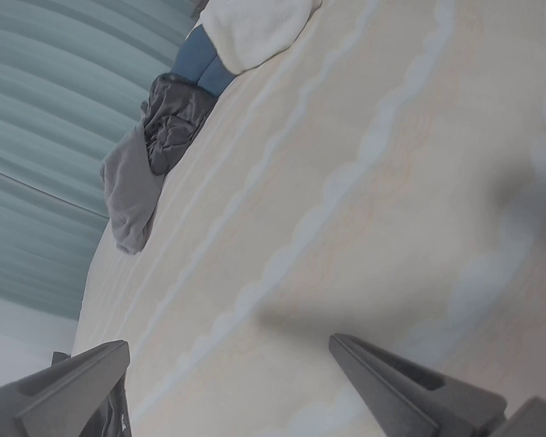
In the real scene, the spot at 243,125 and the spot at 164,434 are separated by 31.0 centimeters, point to point.
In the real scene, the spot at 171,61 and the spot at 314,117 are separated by 146.9 centimeters, point to point.
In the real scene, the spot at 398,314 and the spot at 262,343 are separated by 7.1 centimeters, point to point.
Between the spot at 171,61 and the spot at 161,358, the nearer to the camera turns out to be the spot at 161,358.
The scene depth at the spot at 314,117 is 15.4 centimeters.
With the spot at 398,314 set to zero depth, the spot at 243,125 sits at 15.2 centimeters.
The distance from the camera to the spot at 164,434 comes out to 12.1 centimeters.
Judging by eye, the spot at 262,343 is 11.1 centimeters from the camera.
